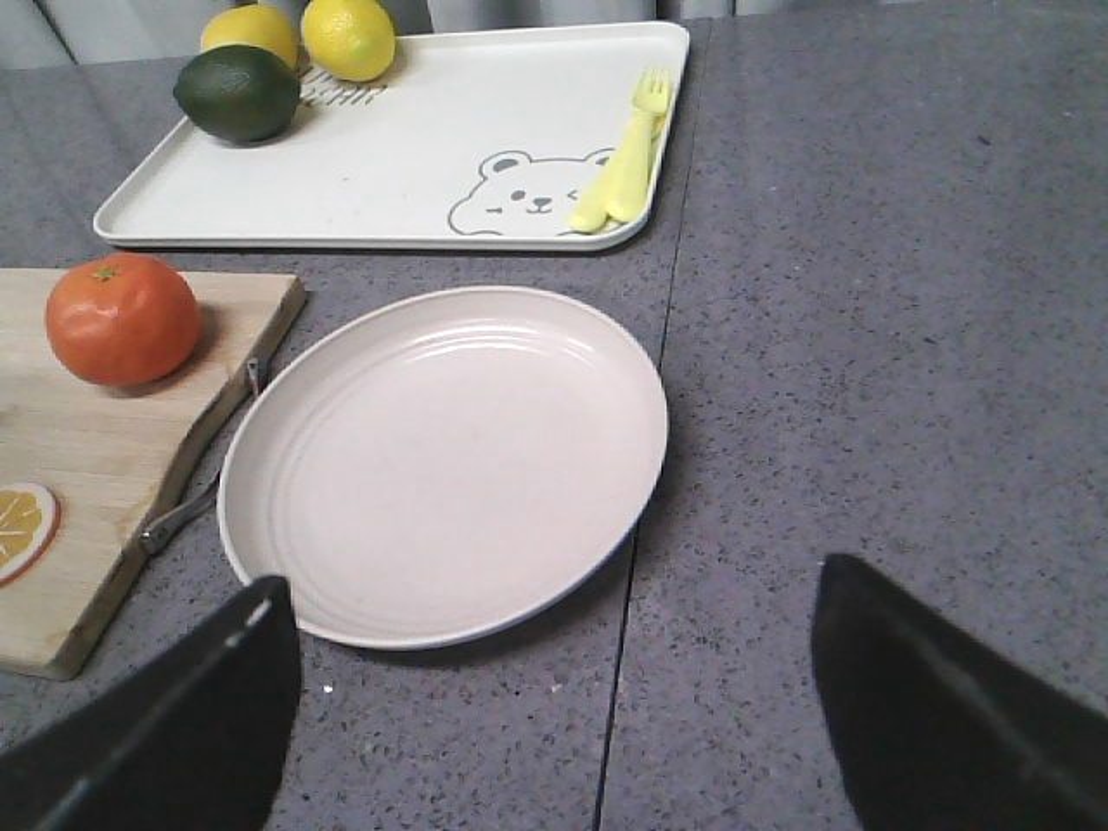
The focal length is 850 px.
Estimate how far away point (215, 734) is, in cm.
8.8
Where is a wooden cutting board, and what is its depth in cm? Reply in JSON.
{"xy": [113, 450], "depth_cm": 41.7}
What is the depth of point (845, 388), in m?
0.39
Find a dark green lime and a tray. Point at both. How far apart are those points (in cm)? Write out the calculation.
Dark green lime: at (236, 90), depth ≈ 59.2 cm
Tray: at (418, 156), depth ≈ 58.5 cm
Difference across the image ≈ 13.4 cm
Depth difference = 59.2 − 58.5 = 0.7 cm
Total distance = √(difference across the image² + depth difference²) = √(13.4² + 0.7²) = 13.4 cm
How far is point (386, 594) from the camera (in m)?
0.35
